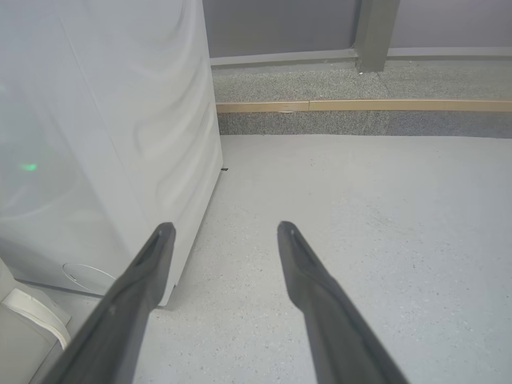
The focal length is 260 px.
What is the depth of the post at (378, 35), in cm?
80.2
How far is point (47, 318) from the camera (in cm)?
30.8
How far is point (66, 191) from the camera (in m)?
0.276
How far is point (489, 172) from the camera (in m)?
0.641
